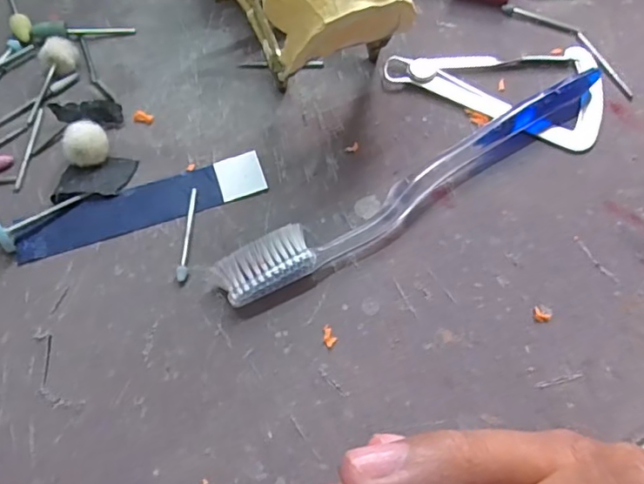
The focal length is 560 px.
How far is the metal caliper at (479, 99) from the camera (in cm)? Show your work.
Opposite edges: (386, 59), (597, 139)
Physical size parallel to the image plane: about 10.3 cm
Apparent size = sqrt((597 - 386)^2 + (139 - 59)^2) = 226 px
Depth = focal length * physical size / apparent size = 560 * 10.3 / 226 = 25.5 cm
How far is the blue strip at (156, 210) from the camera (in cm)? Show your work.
Opposite edges: (17, 242), (263, 171)
Physical size parallel to the image plane: about 10.6 cm
Apparent size = sqrt((263 - 17)^2 + (242 - 171)^2) = 256 px
Depth = focal length * physical size / apparent size = 560 * 10.6 / 256 = 23.2 cm
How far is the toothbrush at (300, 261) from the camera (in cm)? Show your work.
Opposite edges: (212, 278), (600, 77)
Physical size parallel to the image plane: about 17.9 cm
Apparent size = sqrt((600 - 212)^2 + (278 - 77)^2) = 437 px
Depth = focal length * physical size / apparent size = 560 * 17.9 / 437 = 22.9 cm
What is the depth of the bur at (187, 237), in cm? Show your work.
Opposite edges: (192, 188), (181, 284)
Physical size parallel to the image plane: about 3.9 cm
Apparent size = sqrt((192 - 181)^2 + (284 - 188)^2) = 97 px
Depth = focal length * physical size / apparent size = 560 * 3.9 / 97 = 22.5 cm
